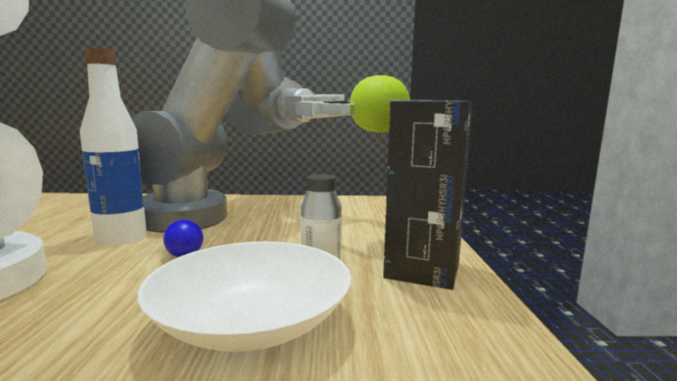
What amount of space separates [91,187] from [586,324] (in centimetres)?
165.5

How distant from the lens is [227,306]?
13.38 inches

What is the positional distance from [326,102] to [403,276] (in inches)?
10.53

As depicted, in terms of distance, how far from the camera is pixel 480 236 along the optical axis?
7.967ft

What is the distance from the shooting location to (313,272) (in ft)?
1.204

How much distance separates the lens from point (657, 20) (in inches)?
48.77

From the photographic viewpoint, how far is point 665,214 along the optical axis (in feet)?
4.286

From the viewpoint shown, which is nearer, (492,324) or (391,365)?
(391,365)

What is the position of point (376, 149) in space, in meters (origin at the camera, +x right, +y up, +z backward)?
(0.094, 0.101, -0.976)

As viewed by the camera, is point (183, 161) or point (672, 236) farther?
point (672, 236)

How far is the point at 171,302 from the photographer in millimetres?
317

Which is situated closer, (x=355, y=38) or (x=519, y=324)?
(x=519, y=324)

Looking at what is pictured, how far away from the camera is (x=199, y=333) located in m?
0.241

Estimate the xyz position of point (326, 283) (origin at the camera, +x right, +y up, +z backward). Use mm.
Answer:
(-11, -81, -347)

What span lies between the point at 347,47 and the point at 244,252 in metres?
0.673

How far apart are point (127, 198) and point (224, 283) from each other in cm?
20.7

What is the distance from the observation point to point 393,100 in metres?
0.367

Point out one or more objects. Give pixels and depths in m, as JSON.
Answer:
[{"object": "bowl", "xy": [244, 294], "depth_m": 0.361}, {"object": "ball", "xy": [183, 238], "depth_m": 0.432}, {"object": "bottle", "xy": [111, 157], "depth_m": 0.465}, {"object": "box", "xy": [426, 190], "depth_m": 0.372}]
